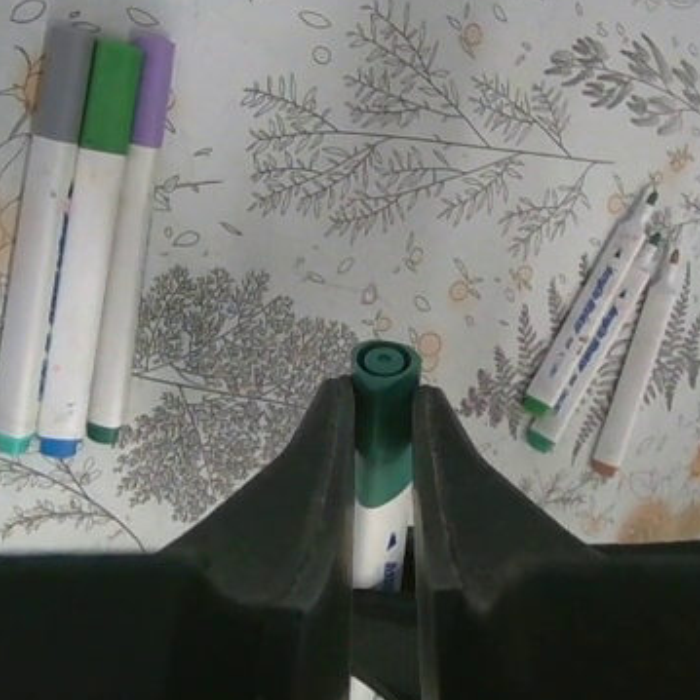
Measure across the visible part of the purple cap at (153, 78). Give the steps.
Actual size ≈ 3.2 cm
Endpoints: (153, 34), (153, 147)
Size in pixels = 147 − 34 = 113 px
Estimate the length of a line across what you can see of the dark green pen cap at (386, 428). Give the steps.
Actual size ≈ 2.6 cm
Endpoints: (386, 342), (386, 502)
Size in pixels = 502 − 342 = 160 px
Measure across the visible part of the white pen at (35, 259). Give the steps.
Actual size ≈ 12.2 cm
Endpoints: (6, 453), (71, 27)
Size in pixels = √((71 − 6)² + (453 − 27)²) = 431 px
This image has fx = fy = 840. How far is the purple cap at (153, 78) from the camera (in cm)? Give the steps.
Depth = focal length × actual size ÷ size in pixels = 840 × 3.2 ÷ 113 = 23.8 cm
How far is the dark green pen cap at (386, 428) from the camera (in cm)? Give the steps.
Depth = focal length × actual size ÷ size in pixels = 840 × 2.6 ÷ 160 = 13.7 cm
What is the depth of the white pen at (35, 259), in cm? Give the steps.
Depth = focal length × actual size ÷ size in pixels = 840 × 12.2 ÷ 431 = 23.8 cm
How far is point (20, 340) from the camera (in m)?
0.24
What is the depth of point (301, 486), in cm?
9.7
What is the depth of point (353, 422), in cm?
12.9
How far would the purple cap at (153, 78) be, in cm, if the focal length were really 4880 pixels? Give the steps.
Depth = focal length × actual size ÷ size in pixels = 4880 × 3.2 ÷ 113 = 138.2 cm
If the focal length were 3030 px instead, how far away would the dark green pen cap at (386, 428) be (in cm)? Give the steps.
Depth = focal length × actual size ÷ size in pixels = 3030 × 2.6 ÷ 160 = 49.2 cm
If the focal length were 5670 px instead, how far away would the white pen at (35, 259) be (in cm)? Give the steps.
Depth = focal length × actual size ÷ size in pixels = 5670 × 12.2 ÷ 431 = 160.5 cm
